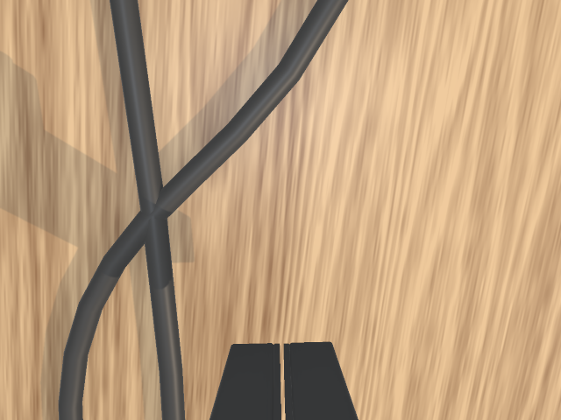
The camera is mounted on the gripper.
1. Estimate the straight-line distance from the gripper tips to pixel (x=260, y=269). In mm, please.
The fingertips are 27 mm from pixel (x=260, y=269).
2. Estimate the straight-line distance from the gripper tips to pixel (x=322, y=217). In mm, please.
The fingertips are 35 mm from pixel (x=322, y=217).
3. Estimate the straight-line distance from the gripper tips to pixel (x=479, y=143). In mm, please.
The fingertips are 64 mm from pixel (x=479, y=143).
